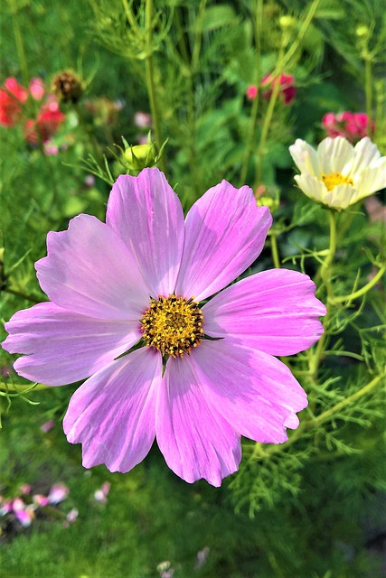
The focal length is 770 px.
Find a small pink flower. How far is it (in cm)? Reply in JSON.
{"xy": [176, 358], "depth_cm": 20.4}
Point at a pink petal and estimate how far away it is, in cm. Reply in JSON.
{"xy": [193, 429], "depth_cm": 19.1}
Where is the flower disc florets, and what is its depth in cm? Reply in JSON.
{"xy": [173, 325], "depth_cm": 19.8}
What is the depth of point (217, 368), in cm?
19.9
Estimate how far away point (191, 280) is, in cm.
20.1
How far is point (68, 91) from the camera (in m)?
0.26
